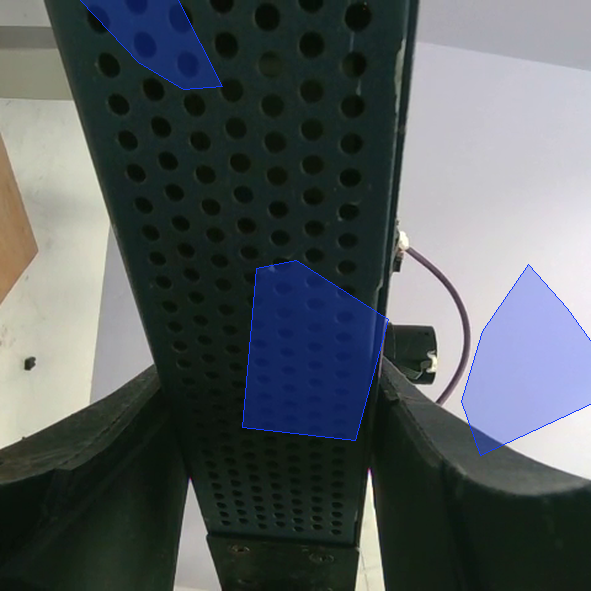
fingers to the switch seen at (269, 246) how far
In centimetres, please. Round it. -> 6 centimetres.
